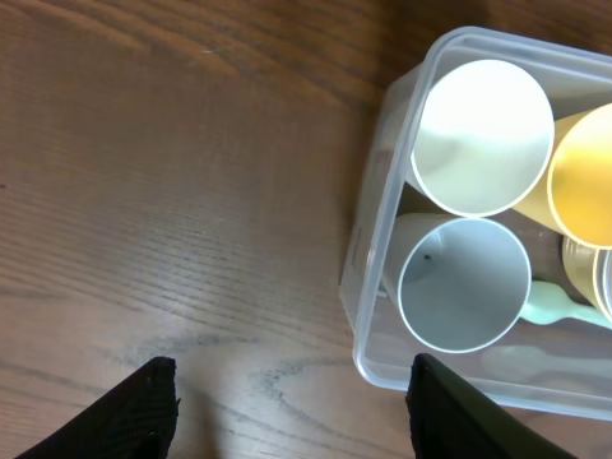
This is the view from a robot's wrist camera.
> Farther one, pixel (126, 33) or pixel (22, 432)? Tell me briefly.
Given pixel (126, 33) and pixel (22, 432), the farther one from the lens is pixel (22, 432).
> What is the distance between the camera and pixel (604, 185) (m)? Tell me briefly.
In camera coordinates, pixel (604, 185) has a depth of 0.256 meters.
> Need the farther of pixel (148, 390) and pixel (288, 239) from the camera. Tell me briefly.
Of pixel (148, 390) and pixel (288, 239), the more distant from the viewpoint is pixel (288, 239).
> Estimate depth: pixel (337, 70). In m, please. Tell me briefly.
In camera coordinates, pixel (337, 70) has a depth of 0.284 meters.
